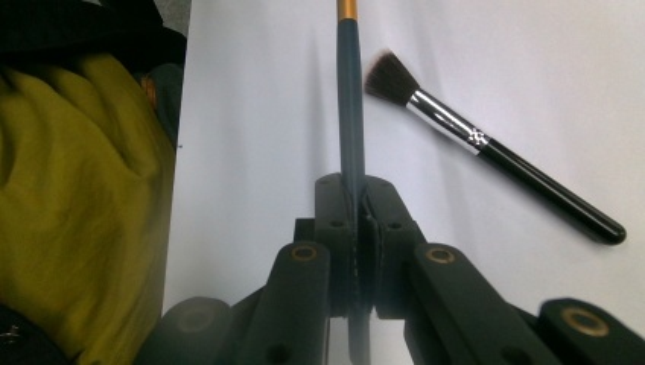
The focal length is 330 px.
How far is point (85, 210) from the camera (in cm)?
24.6
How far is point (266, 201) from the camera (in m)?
0.183
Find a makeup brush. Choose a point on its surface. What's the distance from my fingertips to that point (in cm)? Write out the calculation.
Where the fingertips would meet: pixel (348, 206), depth ≈ 11.2 cm
Makeup brush: pixel (390, 82), depth ≈ 17.9 cm
Forward = object depth - fingertip depth = 17.9 - 11.2 = 6.7 cm
Right of the fingertips ≈ 2.8 cm
Down from the fingertips ≈ -6.2 cm
Distance = √(forward² + right² + down²) = √(6.7² + 2.8² + (-6.2)²) = 9.5 cm
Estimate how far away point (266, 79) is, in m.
0.205
